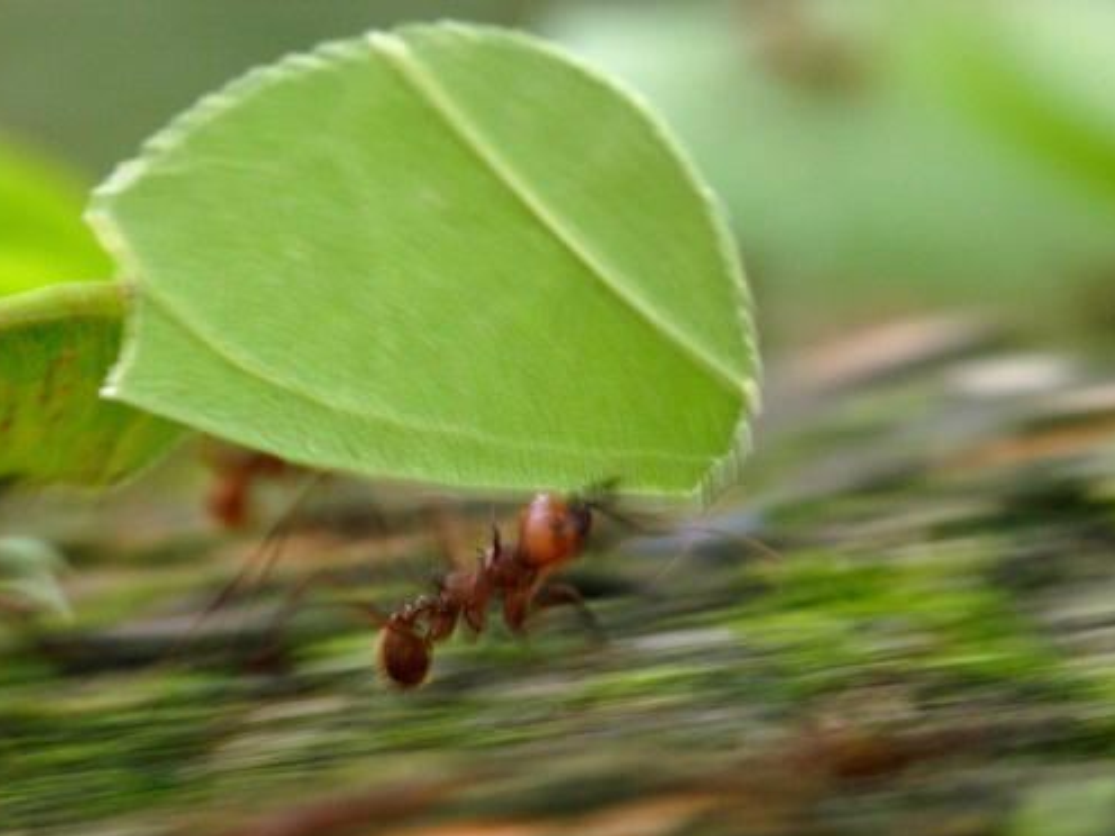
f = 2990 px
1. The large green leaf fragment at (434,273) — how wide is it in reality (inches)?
In reality, the large green leaf fragment at (434,273) is 0.5 inches wide.
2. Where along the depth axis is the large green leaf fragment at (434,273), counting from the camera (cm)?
The z-distance from the camera to the large green leaf fragment at (434,273) is 8.6 centimeters.
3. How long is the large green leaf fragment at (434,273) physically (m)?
Tip to tip, the large green leaf fragment at (434,273) measures about 0.019 meters.
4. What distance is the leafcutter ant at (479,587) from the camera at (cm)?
Relative to the camera, the leafcutter ant at (479,587) sits at a depth of 9.7 centimeters.
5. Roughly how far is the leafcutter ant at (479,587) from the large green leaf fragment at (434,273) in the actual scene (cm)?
Measured point to point, the leafcutter ant at (479,587) and the large green leaf fragment at (434,273) are 1.5 centimeters apart.
